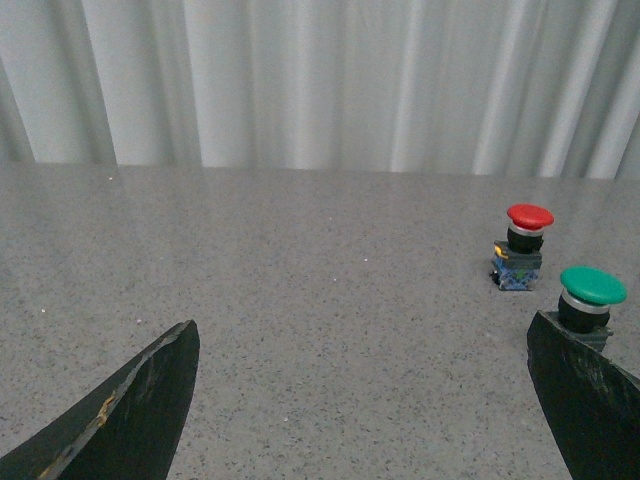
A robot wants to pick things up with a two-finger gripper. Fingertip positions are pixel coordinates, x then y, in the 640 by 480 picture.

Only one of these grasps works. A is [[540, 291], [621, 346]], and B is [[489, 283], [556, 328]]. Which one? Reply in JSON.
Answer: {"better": "A", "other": "slips"}

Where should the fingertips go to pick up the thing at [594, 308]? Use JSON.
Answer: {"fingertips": [[534, 298], [631, 334]]}

